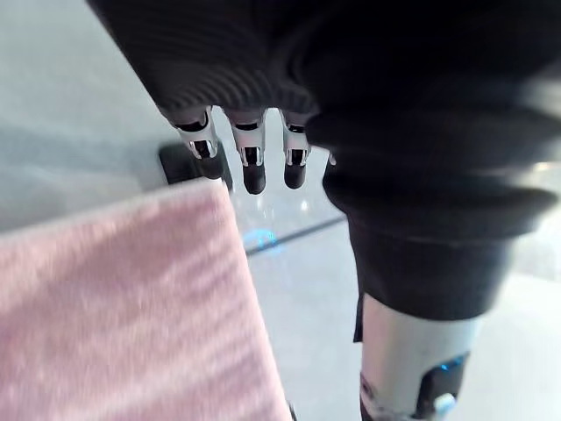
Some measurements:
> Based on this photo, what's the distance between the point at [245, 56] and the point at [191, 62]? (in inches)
About 0.6 in
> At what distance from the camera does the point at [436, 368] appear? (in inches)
About 2.6 in
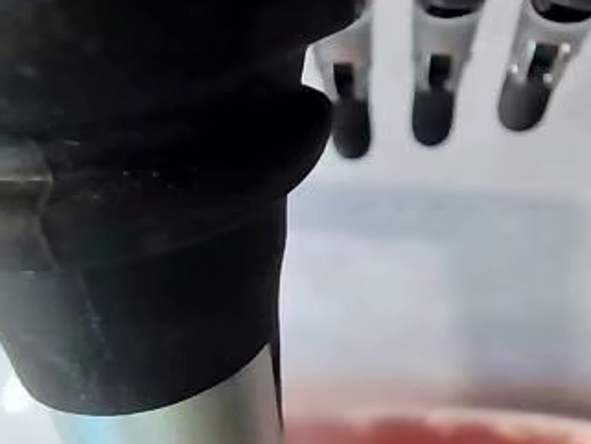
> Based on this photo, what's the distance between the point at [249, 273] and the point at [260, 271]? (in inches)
About 0.1 in
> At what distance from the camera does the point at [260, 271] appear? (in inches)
About 2.7 in
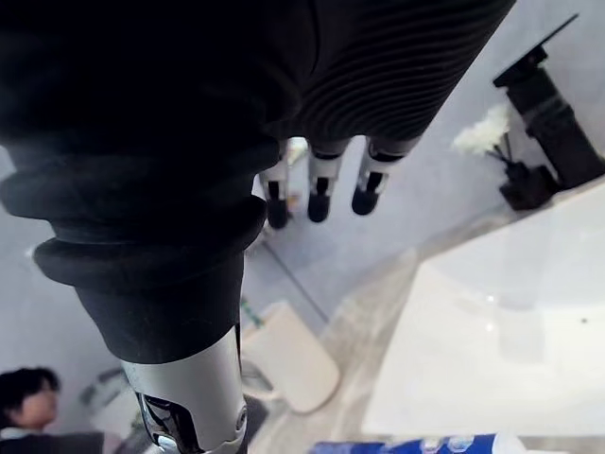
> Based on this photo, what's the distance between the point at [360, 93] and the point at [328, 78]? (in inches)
About 0.4 in
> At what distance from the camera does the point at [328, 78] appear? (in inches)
About 2.5 in
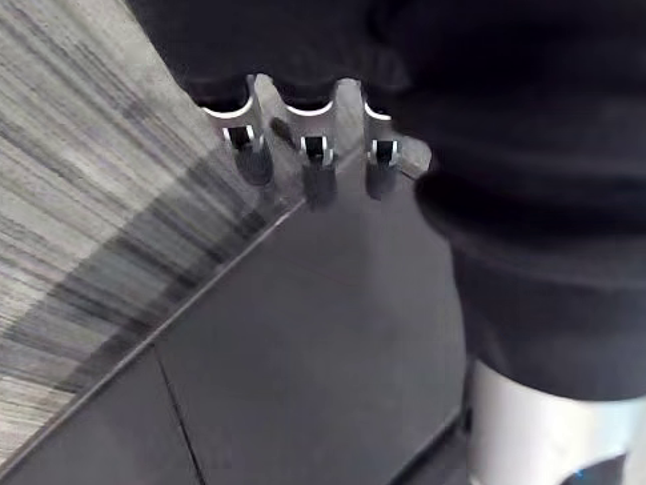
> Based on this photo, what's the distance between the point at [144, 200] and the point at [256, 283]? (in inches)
About 12.7 in
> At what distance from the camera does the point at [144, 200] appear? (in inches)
About 27.1 in
